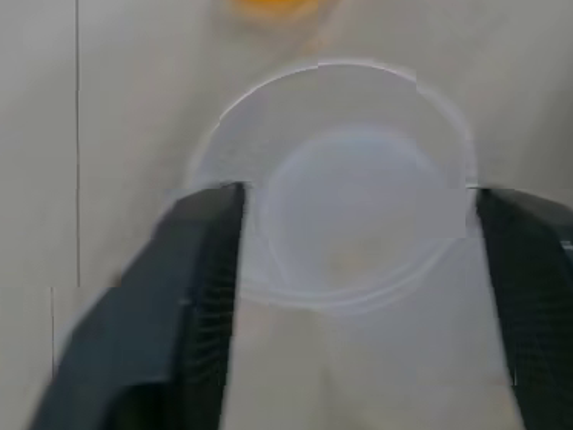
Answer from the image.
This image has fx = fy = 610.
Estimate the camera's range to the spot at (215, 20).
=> 15.7 inches
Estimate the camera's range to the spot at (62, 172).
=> 14.8 inches
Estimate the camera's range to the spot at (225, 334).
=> 3.1 inches
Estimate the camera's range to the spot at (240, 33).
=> 15.1 inches
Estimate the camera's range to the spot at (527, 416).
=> 3.2 inches
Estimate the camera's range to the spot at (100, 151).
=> 14.6 inches
